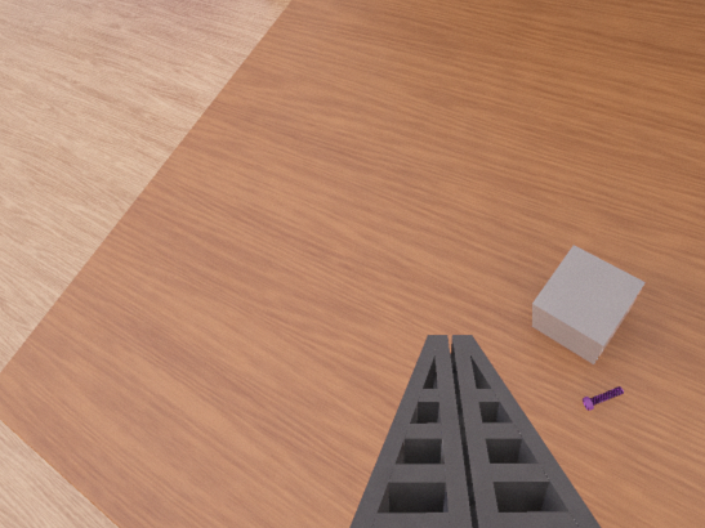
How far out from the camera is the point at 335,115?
51.9cm

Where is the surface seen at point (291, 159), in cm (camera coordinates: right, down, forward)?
(-5.9, -10.6, 51.2)

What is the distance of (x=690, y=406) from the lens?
0.306 m

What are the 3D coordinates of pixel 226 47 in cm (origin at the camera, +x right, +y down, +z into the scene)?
(-47.5, -83.5, 198.6)

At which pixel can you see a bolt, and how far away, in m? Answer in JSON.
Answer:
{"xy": [601, 397], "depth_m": 0.321}

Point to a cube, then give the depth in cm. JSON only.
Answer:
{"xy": [584, 303], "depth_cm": 30.8}

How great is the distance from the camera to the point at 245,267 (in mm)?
474

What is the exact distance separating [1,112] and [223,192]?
2.236 m

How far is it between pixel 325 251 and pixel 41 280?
1640mm

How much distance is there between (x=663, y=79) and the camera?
41.4 cm

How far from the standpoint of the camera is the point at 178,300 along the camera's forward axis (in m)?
0.482

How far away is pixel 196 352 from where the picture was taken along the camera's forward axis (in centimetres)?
45.2

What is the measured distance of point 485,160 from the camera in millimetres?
438

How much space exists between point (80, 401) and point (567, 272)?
0.431m

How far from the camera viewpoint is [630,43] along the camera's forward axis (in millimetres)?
441
